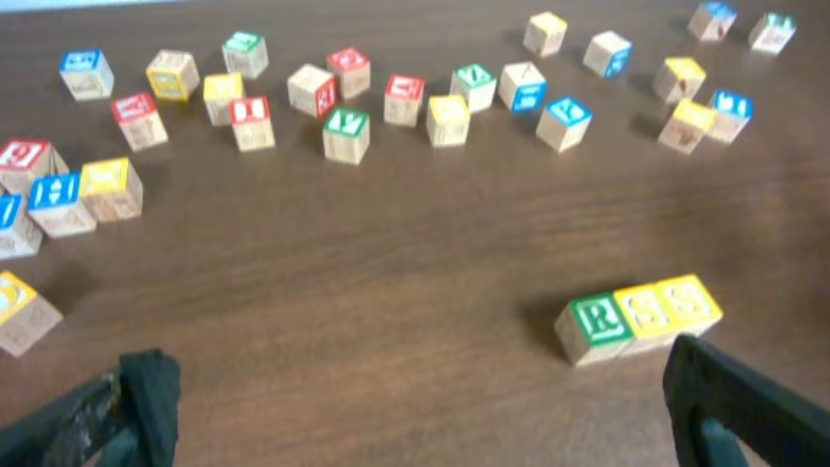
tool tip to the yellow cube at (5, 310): 27.8 centimetres
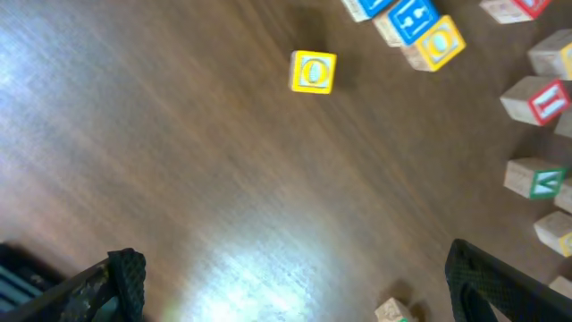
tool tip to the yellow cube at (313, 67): 16.4 centimetres
